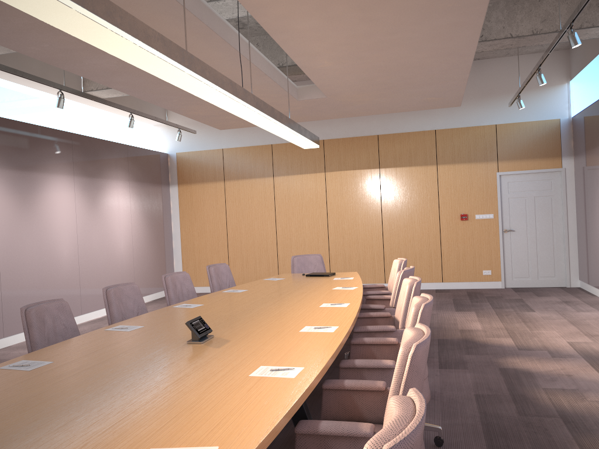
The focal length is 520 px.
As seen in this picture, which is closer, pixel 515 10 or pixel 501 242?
pixel 515 10

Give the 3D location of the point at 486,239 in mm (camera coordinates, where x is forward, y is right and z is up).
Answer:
(9673, 3496, -289)

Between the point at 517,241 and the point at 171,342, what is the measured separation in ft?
26.1

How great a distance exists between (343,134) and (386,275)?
290 centimetres

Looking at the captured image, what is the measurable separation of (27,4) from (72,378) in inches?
68.2

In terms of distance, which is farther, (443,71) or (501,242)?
(501,242)

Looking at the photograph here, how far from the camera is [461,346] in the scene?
5660mm

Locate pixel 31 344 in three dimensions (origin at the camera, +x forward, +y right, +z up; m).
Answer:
(3.71, -1.92, -0.86)

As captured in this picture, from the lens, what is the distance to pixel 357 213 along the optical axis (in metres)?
10.3

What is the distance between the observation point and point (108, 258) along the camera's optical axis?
903 centimetres

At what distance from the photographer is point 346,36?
15.2 ft

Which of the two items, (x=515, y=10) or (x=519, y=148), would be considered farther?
(x=519, y=148)

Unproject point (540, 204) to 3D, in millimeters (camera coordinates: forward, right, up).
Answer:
(9480, 4409, 358)

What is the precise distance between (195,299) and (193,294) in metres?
0.83

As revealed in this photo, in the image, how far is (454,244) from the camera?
32.2ft

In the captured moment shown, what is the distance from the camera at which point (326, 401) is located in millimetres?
2746

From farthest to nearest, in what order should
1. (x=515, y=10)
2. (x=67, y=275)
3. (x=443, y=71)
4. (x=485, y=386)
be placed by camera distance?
(x=67, y=275) → (x=515, y=10) → (x=443, y=71) → (x=485, y=386)

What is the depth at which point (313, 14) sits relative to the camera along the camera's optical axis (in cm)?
409

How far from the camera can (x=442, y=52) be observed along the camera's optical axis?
526cm

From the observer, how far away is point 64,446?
1.79 m

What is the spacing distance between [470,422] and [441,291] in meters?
6.18

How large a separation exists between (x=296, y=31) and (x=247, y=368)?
3.01 m

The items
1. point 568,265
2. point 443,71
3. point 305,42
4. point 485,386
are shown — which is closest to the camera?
point 485,386
